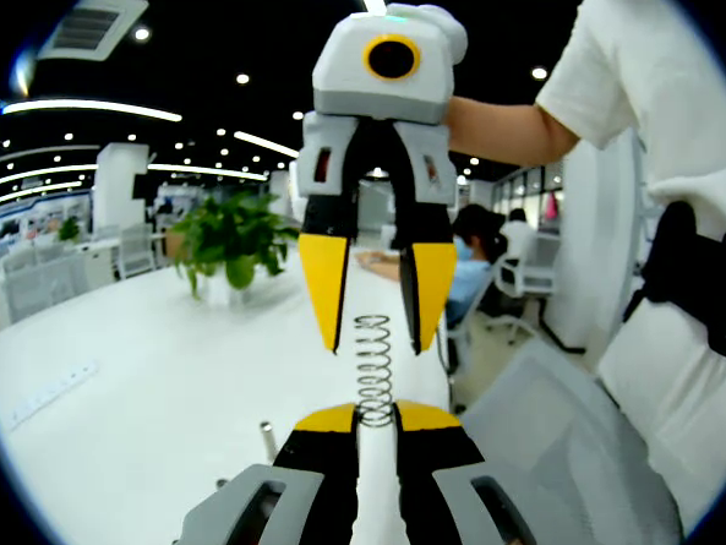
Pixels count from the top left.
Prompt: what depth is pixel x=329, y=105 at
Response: About 124 mm.

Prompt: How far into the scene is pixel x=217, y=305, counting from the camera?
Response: About 620 mm.

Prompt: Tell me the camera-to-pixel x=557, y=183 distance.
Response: About 3201 mm.

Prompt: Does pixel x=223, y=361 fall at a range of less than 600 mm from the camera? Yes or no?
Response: Yes.

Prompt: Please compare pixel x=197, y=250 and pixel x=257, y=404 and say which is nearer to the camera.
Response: Pixel x=257, y=404.

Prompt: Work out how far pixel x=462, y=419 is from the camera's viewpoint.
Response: About 286 mm.

